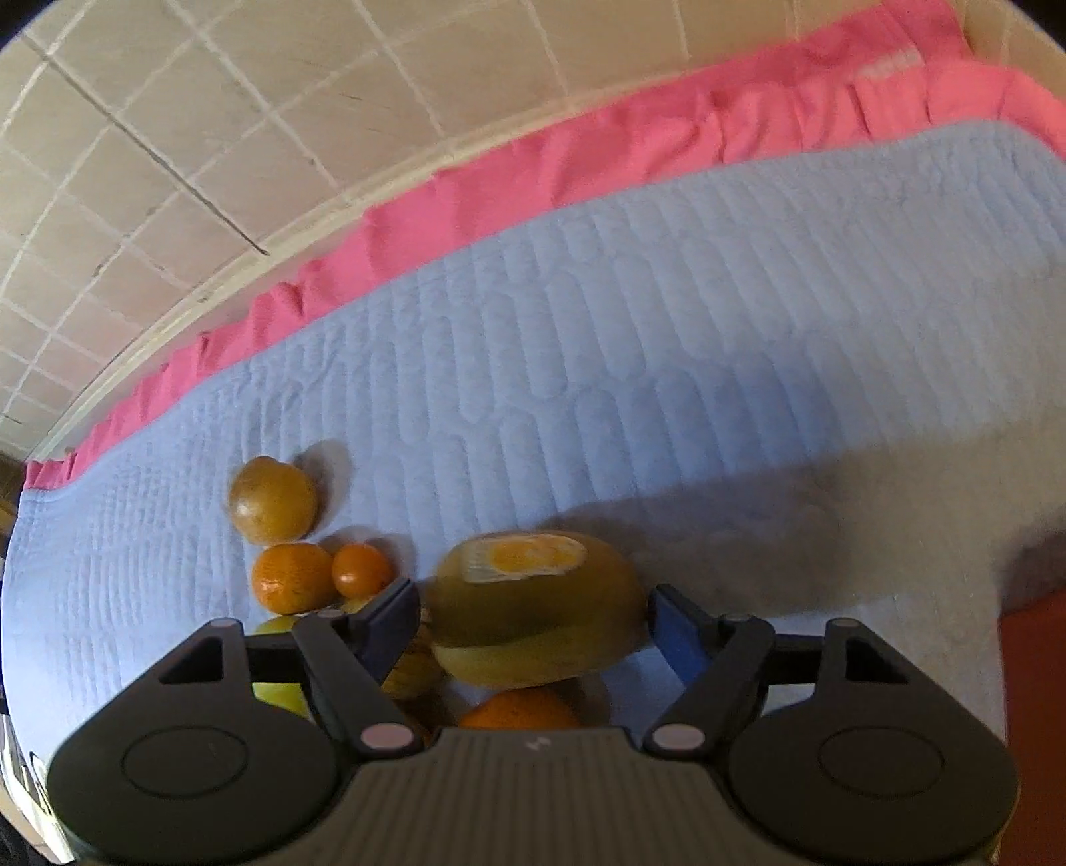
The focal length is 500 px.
How wide is the yellow-green fruit at (x=537, y=613), so I know how far to open the claw?
[A] 4.1 cm [B] 13.0 cm [C] 7.3 cm [D] 23.3 cm
Answer: [A] 4.1 cm
Depth to the yellow-green fruit at (x=537, y=613), please.
[A] 23.3 cm [B] 12.0 cm [C] 6.2 cm
Answer: [B] 12.0 cm
What's the spatial distance between the pale blue quilted mat at (x=667, y=346) and the pink cloth at (x=599, y=154)?
[A] 11.6 cm [B] 21.3 cm
Answer: [A] 11.6 cm
real length of the yellow-green fruit at (x=537, y=613)?
[A] 10.6 cm [B] 5.9 cm
Answer: [B] 5.9 cm
